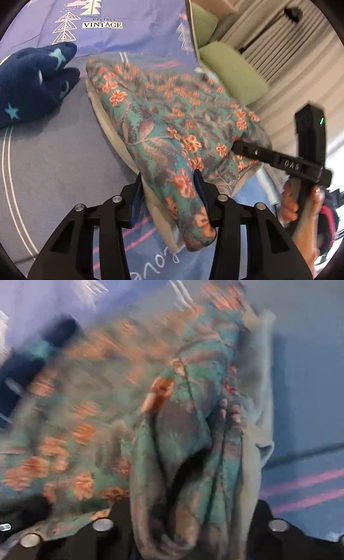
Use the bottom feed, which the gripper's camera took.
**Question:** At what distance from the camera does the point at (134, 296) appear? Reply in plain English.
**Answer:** I'd say 46.1 cm.

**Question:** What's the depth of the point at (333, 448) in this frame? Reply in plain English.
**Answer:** Approximately 14.8 cm.

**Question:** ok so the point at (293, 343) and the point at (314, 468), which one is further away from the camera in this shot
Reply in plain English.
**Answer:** The point at (293, 343) is the farther one.

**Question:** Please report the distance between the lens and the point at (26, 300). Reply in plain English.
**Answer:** Roughly 62.4 cm from the viewpoint.

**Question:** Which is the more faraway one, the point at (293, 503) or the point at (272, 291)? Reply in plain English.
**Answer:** Farther: the point at (272, 291)

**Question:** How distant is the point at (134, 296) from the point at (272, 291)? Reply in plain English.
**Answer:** That's roughly 30.7 cm.

